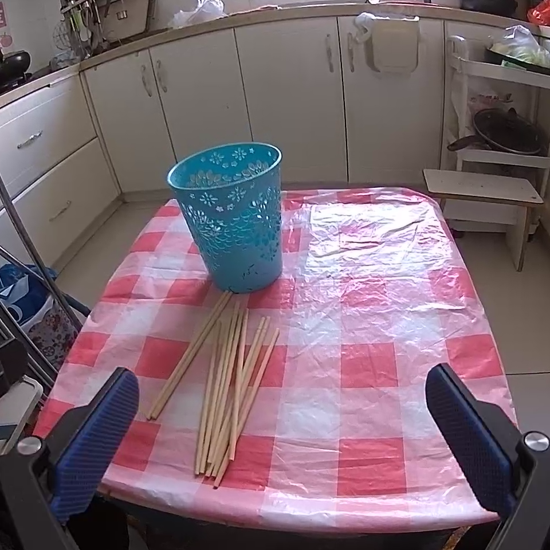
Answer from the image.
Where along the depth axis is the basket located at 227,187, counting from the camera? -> ~34.4 cm
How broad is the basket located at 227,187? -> ~11.1 cm
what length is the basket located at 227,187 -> ~19.1 cm
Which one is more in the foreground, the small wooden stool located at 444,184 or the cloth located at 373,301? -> the cloth
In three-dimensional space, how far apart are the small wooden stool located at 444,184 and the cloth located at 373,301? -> ~71.4 cm
